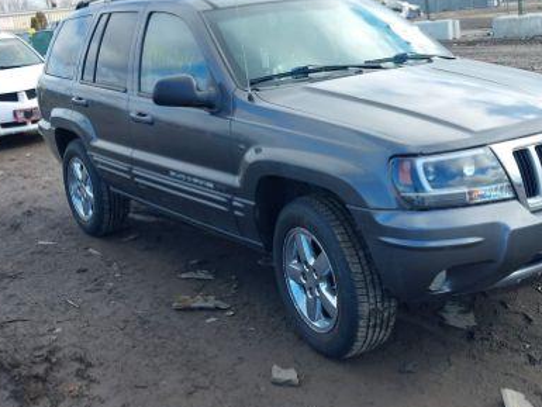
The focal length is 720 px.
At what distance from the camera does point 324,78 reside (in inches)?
165

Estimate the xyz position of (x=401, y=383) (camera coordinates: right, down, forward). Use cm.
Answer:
(65, 90, 360)

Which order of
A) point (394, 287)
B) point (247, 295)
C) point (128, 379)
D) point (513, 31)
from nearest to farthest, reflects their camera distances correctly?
1. point (394, 287)
2. point (128, 379)
3. point (247, 295)
4. point (513, 31)

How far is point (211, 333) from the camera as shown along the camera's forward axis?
4.35 m

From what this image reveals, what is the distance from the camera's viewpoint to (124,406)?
3.67 metres

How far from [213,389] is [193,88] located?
1.65 meters

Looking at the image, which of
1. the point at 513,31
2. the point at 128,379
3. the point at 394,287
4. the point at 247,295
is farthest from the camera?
the point at 513,31

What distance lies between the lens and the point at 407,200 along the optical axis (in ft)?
10.5

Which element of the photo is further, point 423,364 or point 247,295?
point 247,295

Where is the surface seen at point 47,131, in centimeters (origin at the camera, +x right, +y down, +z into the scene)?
(-207, -67, 673)

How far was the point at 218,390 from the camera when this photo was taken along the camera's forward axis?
146 inches

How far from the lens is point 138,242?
614cm

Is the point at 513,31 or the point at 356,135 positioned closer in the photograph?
the point at 356,135

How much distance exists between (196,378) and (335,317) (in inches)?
32.0

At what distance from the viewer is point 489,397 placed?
11.2 ft

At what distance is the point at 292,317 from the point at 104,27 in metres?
2.88

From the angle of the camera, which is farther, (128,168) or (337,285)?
(128,168)

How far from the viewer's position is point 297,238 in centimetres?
387

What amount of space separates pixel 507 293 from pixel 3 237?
463 cm

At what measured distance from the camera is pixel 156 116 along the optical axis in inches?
188

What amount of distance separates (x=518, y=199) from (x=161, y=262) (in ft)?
10.2

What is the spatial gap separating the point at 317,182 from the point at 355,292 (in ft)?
1.86

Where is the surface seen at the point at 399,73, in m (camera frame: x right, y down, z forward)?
(0.77, -0.77, 4.26)
